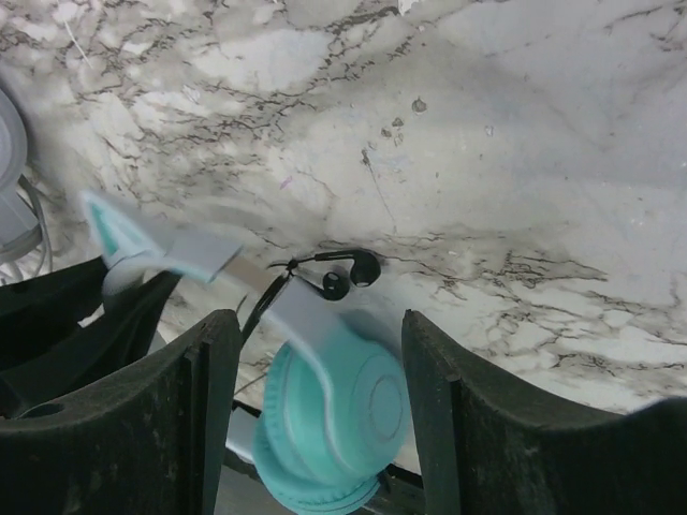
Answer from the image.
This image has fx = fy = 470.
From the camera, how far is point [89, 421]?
~62 mm
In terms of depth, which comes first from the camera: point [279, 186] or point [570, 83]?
point [570, 83]
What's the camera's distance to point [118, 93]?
~260 mm
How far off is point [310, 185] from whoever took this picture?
~233 mm
